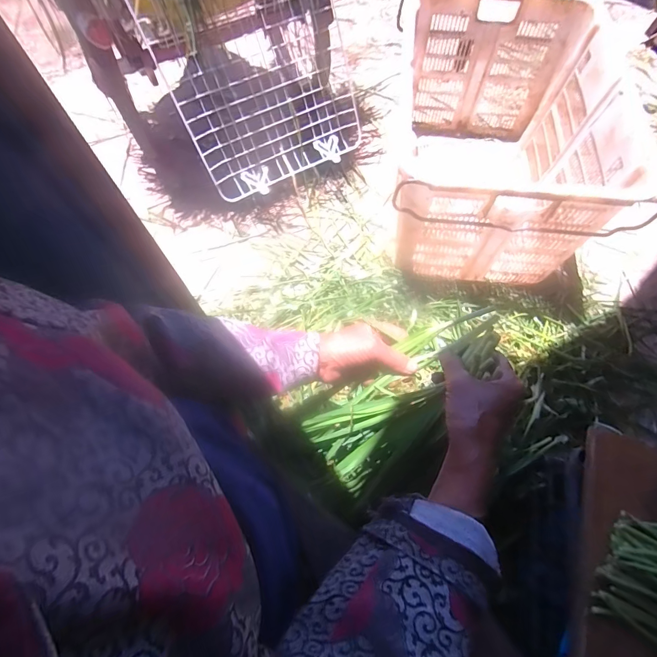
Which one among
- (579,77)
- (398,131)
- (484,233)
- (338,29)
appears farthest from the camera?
(338,29)

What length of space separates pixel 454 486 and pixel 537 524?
1.488 feet

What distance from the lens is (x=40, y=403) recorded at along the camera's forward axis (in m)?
0.18

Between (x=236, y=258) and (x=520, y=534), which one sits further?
(x=236, y=258)

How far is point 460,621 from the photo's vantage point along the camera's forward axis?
0.816 feet

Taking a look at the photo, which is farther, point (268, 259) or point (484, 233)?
point (268, 259)

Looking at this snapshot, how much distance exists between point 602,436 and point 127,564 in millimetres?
640

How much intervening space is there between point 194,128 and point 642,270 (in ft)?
4.13

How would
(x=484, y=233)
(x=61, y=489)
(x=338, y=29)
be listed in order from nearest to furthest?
(x=61, y=489)
(x=484, y=233)
(x=338, y=29)

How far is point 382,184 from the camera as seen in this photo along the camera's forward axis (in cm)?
117.1

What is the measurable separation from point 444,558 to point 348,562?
8.8 cm

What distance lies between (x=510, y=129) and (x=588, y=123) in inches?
15.96

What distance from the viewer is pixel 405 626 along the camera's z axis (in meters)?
0.25

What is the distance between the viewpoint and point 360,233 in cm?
108.2

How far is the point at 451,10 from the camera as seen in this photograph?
0.99 metres

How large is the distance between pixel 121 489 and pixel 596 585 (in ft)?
1.93

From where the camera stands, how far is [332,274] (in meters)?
1.00

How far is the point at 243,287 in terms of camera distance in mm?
1003

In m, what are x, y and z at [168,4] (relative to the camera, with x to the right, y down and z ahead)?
(-0.333, -0.679, 0.798)

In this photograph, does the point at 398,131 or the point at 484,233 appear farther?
the point at 398,131

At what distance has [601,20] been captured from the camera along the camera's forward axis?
0.90 metres

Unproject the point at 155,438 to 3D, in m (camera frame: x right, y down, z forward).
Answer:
(-0.102, 0.065, 0.218)

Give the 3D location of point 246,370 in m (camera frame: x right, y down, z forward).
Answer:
(-0.088, 0.046, 0.398)
